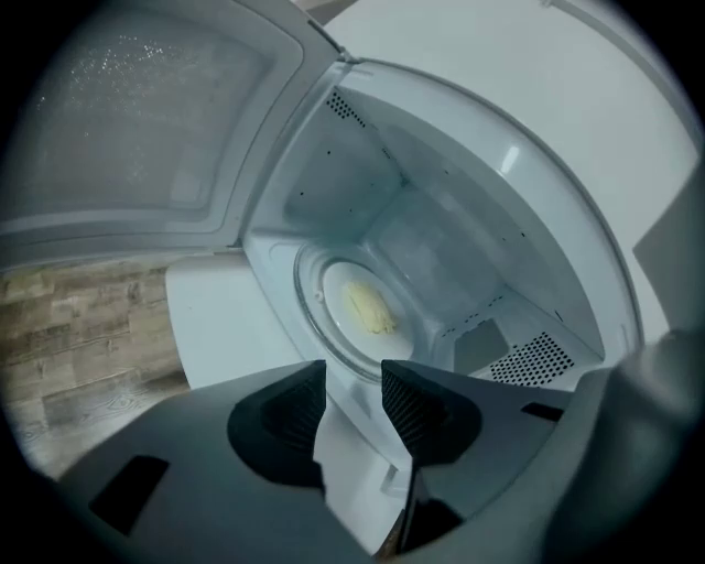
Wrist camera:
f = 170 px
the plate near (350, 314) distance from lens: 185 mm.
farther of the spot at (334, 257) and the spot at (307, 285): The spot at (334, 257).
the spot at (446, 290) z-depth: 314 mm.
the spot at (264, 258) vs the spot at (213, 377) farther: The spot at (264, 258).
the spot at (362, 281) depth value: 242 mm.
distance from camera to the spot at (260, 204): 151 mm.
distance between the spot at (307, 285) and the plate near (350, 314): 58 mm.
